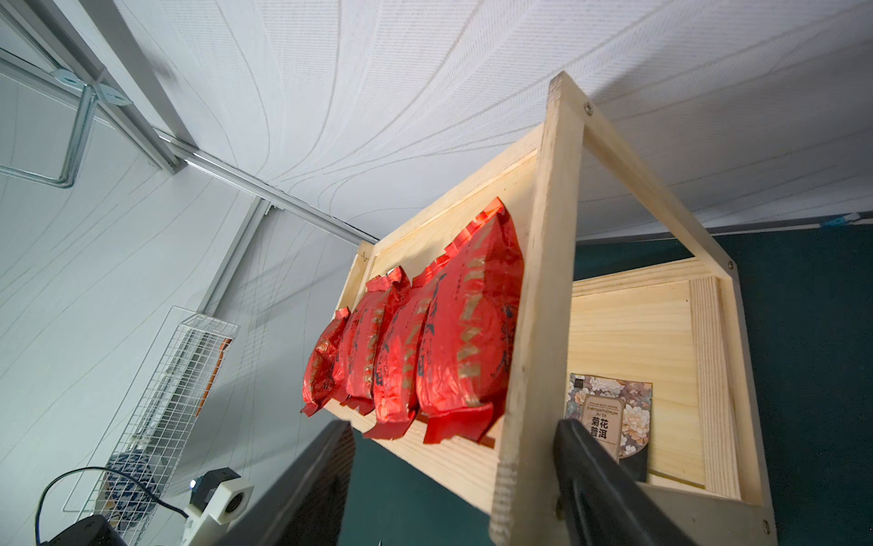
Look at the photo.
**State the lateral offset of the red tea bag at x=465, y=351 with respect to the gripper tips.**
Measured sideways from the fingers, the position of the red tea bag at x=465, y=351 is 0.7 cm to the right.

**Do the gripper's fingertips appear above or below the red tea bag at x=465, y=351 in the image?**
The gripper's fingertips appear below the red tea bag at x=465, y=351 in the image.

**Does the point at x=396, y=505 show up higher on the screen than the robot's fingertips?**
No.

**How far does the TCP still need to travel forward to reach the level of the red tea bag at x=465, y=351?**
Only counting the approach direction, the red tea bag at x=465, y=351 is forward of the fingertip plane by 2.4 cm.

